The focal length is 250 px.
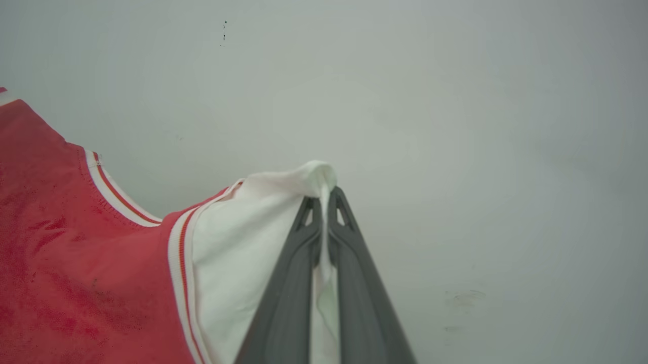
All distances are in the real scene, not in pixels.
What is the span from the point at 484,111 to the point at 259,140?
1.404ft

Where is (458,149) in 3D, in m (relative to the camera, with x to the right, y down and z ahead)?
(0.252, -0.055, 0.449)

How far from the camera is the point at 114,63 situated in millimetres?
558

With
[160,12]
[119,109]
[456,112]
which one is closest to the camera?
[456,112]

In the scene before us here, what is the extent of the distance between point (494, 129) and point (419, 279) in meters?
0.35

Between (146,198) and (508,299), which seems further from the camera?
(146,198)

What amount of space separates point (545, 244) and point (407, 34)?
0.48 metres

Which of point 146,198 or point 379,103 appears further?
point 146,198

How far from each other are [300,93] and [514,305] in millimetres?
647

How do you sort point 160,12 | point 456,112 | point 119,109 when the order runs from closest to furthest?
point 456,112
point 160,12
point 119,109

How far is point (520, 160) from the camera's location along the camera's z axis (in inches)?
16.85

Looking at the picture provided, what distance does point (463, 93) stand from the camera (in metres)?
0.41

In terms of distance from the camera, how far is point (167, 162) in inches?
23.93

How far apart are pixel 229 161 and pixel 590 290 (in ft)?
2.70

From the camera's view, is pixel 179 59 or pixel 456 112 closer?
pixel 456 112

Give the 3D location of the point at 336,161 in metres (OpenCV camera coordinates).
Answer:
(0.031, -0.038, 0.507)

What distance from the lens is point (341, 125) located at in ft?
1.59

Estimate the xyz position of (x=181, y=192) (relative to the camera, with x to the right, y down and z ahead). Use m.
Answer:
(-0.360, 0.035, 0.628)

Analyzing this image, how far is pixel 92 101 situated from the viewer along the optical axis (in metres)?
0.61

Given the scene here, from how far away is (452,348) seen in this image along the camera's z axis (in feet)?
1.94

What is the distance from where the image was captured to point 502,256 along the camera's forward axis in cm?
49.3

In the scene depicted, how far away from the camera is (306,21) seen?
1.445 ft

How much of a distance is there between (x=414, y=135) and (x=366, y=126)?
9.0cm
